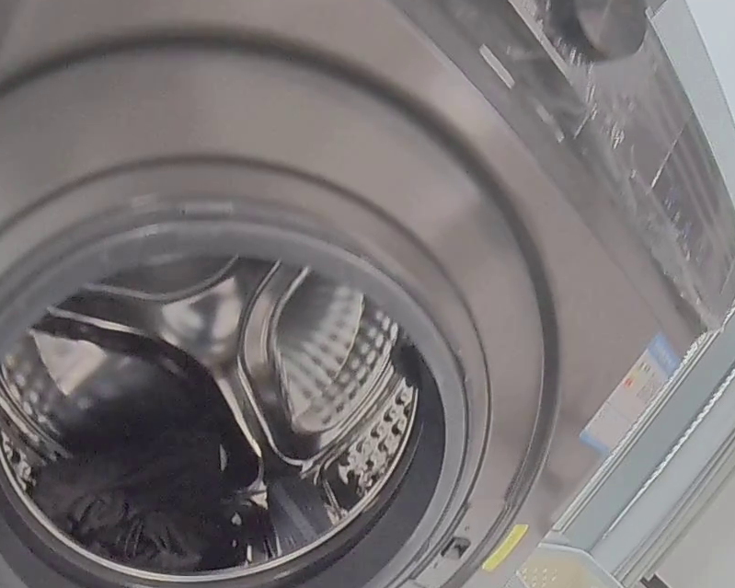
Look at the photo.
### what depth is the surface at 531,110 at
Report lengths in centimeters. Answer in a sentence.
Measured from the camera, the surface at 531,110 is 23.4 centimeters away.

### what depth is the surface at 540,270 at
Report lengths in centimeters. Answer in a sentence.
Measured from the camera, the surface at 540,270 is 27.6 centimeters away.

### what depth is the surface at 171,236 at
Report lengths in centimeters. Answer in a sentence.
Measured from the camera, the surface at 171,236 is 21.2 centimeters away.

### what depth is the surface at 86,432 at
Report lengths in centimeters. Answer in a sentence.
Measured from the camera, the surface at 86,432 is 51.8 centimeters away.

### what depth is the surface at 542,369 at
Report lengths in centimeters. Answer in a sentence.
Measured from the camera, the surface at 542,369 is 31.5 centimeters away.

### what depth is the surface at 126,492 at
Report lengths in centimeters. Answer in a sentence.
Measured from the camera, the surface at 126,492 is 47.8 centimeters away.

